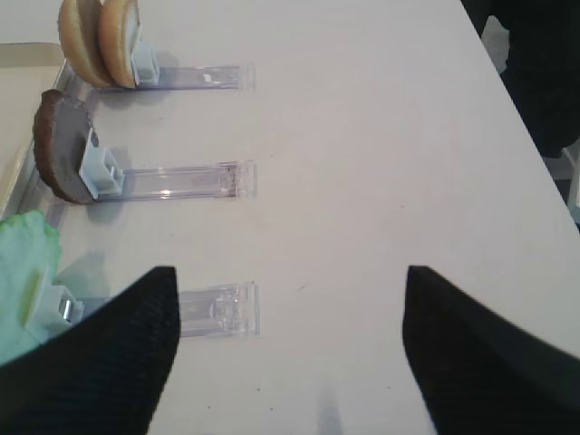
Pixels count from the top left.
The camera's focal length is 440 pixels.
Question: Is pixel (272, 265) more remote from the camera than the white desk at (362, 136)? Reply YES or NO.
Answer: NO.

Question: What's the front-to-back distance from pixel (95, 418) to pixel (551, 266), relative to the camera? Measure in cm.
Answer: 26.7cm.

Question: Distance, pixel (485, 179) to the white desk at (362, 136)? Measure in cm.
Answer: 11.4cm.

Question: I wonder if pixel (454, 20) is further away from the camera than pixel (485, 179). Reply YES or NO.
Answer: YES.

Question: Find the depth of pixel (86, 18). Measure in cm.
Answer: 35.3cm.

